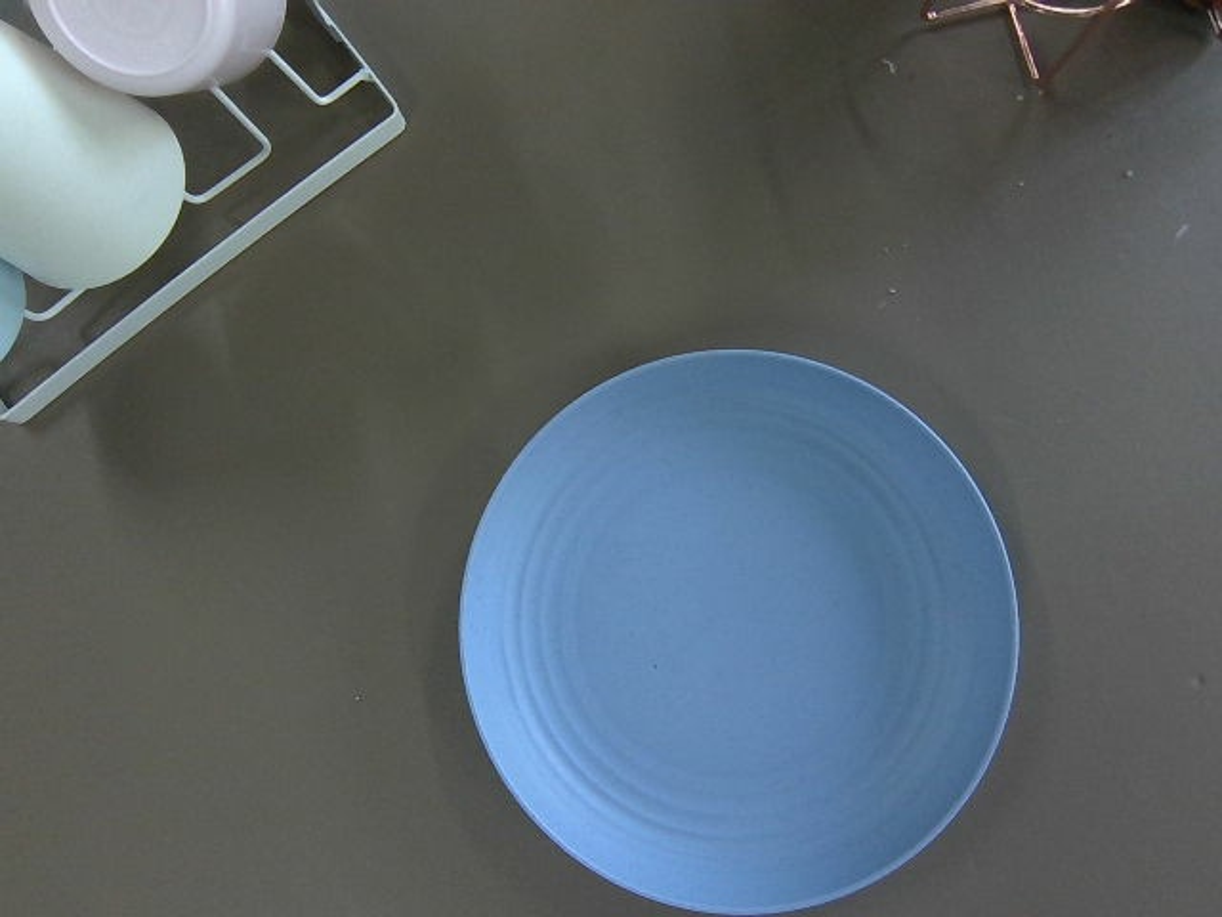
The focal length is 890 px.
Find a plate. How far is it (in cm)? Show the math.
Pixel: (739, 633)
Endpoints: (538, 431), (941, 833)
Size in the image = sqrt((941 - 538)**2 + (833 - 431)**2) = 569 px
True size ~ 22.9 cm
Depth = focal length * true size / size in the image = 890 * 22.9 / 569 = 35.8 cm
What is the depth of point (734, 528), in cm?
38.8
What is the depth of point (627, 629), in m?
0.385
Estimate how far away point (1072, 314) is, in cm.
39.5
